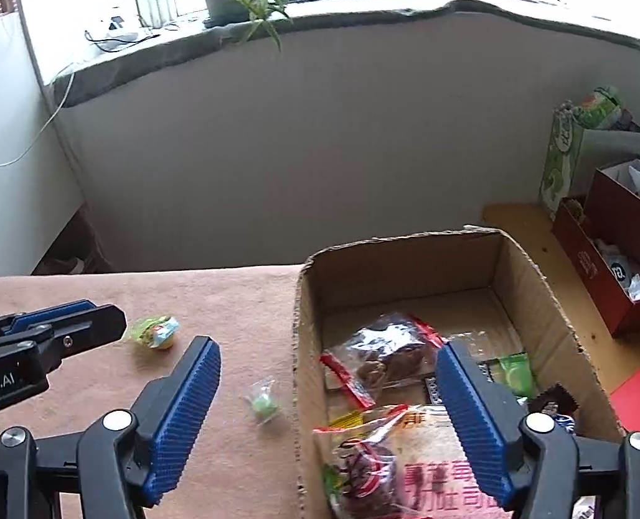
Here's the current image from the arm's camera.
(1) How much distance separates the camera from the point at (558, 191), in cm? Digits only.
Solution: 70.2
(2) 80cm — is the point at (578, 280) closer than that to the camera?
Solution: yes
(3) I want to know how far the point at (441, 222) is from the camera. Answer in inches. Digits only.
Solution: 34.0
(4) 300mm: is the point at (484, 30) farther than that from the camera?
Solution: yes
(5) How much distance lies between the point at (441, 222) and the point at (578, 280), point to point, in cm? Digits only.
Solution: 34.9
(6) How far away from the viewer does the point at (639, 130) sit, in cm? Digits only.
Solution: 56.5
